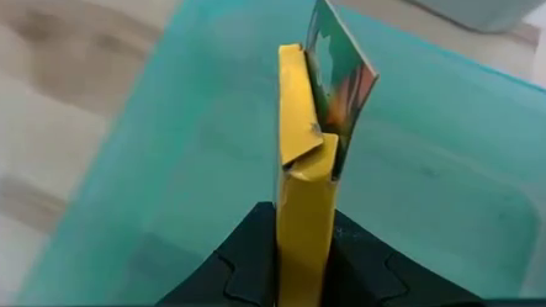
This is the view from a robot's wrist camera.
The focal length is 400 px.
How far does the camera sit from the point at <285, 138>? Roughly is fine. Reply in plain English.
Close to 8 cm.

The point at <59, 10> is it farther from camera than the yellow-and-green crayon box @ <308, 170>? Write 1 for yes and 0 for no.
1

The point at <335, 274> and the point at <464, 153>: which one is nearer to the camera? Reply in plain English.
That would be the point at <335, 274>.

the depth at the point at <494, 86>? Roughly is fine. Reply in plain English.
I'd estimate 20 cm.

